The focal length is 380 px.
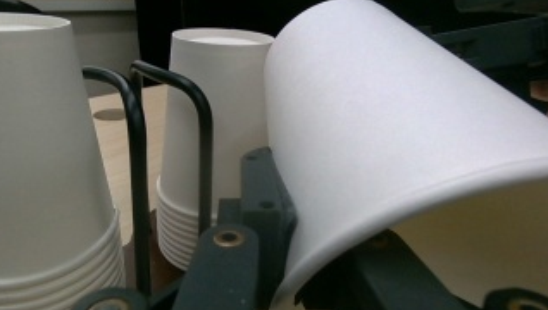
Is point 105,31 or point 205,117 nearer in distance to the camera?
point 205,117

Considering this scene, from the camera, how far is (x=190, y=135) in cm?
18.6

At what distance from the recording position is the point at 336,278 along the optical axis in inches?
2.90

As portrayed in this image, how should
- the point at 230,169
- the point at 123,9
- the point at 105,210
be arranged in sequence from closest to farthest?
the point at 105,210
the point at 230,169
the point at 123,9

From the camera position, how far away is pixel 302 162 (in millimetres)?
81

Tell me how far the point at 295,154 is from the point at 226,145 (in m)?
0.106

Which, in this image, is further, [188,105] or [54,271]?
[188,105]

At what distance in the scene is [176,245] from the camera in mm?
211

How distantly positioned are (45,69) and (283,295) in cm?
11.1

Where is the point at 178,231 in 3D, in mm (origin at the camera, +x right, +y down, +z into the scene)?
(-54, 43, 206)

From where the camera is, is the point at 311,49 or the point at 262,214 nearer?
the point at 262,214

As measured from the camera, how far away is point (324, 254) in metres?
0.065

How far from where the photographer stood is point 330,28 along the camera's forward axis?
0.101 metres

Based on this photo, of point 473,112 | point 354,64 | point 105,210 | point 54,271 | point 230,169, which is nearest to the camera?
point 473,112

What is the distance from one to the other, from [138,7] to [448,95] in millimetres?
1433

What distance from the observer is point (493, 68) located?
18.2 centimetres

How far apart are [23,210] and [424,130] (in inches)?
5.28

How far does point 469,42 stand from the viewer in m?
0.186

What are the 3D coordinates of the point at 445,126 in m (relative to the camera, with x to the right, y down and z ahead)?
(0.027, -0.005, 0.062)

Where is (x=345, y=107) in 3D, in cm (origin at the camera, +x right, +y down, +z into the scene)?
(1.4, -0.9, 7.6)

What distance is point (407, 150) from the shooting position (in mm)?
62

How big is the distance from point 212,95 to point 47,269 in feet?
0.333

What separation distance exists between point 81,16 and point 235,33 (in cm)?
152.2
